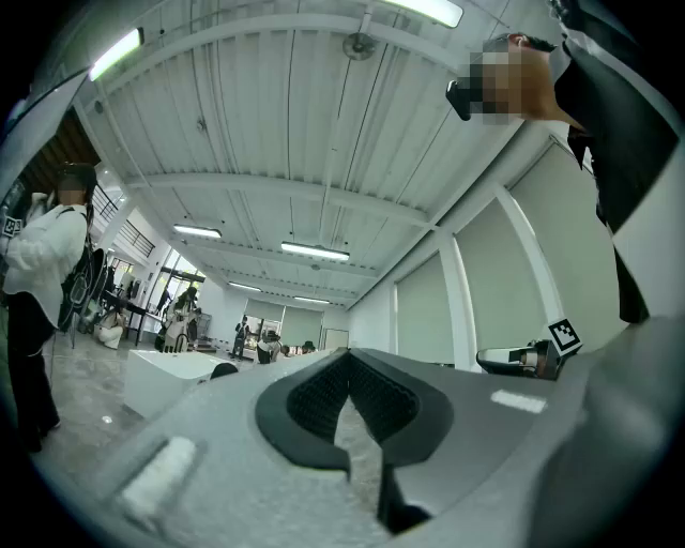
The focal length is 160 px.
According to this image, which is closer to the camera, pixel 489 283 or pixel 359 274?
pixel 489 283

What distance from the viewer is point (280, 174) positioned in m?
1.837

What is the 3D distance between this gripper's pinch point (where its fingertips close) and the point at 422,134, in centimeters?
193.5

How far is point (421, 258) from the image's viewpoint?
249.8 cm

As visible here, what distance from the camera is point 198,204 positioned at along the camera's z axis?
2288 mm

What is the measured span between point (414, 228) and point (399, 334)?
197.3cm

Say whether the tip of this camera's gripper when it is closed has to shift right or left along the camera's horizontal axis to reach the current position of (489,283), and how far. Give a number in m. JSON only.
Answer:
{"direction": "right", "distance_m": 1.472}

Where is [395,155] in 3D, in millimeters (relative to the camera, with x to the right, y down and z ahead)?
(554, -1252, 1472)

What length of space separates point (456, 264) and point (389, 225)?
1.181 meters

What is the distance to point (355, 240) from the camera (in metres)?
2.917

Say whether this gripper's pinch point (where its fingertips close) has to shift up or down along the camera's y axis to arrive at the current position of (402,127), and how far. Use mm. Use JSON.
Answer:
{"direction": "up", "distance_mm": 1434}

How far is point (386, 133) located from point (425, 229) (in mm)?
1377

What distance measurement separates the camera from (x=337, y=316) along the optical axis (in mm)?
5151

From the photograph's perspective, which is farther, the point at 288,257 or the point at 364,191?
the point at 288,257

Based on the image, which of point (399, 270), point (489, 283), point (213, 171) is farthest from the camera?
point (399, 270)

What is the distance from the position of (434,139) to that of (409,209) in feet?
3.168

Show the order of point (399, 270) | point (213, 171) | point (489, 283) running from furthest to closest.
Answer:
1. point (399, 270)
2. point (213, 171)
3. point (489, 283)

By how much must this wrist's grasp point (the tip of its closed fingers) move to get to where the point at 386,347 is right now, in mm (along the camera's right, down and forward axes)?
(848, 1441, 2876)

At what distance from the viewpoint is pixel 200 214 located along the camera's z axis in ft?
8.274

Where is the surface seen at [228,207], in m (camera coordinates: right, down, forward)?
(-2.008, -1.138, 2.360)

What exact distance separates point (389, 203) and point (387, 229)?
1.877 feet

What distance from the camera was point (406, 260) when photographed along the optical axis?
9.699 ft

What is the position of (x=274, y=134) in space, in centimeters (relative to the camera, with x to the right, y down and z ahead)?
(-74.5, -148.9, 134.9)

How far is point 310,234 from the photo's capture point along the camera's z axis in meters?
2.913

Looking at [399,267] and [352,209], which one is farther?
[399,267]

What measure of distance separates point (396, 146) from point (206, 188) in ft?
9.354

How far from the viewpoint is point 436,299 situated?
84.74 inches
